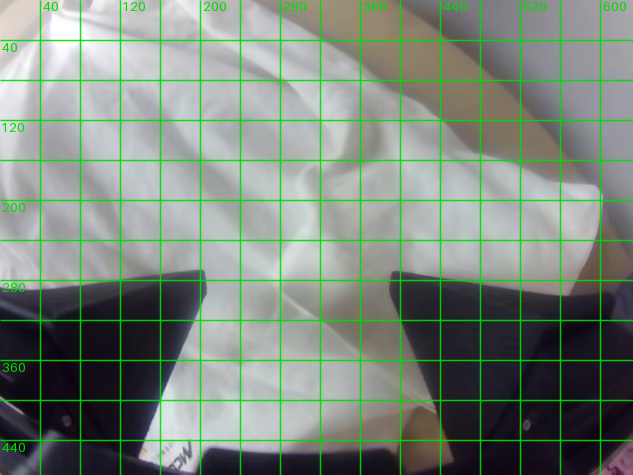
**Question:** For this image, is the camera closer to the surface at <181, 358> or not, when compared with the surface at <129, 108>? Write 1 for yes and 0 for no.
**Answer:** 1

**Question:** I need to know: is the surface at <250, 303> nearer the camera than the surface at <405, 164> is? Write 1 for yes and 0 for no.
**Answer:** 0

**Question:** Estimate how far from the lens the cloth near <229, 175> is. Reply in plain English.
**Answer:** Maybe 168mm.

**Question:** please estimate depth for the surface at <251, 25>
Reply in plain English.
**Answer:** About 193mm from the camera.

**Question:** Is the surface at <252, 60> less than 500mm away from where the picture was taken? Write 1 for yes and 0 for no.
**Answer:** 1

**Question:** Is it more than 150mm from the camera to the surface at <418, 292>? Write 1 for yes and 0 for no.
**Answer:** 0

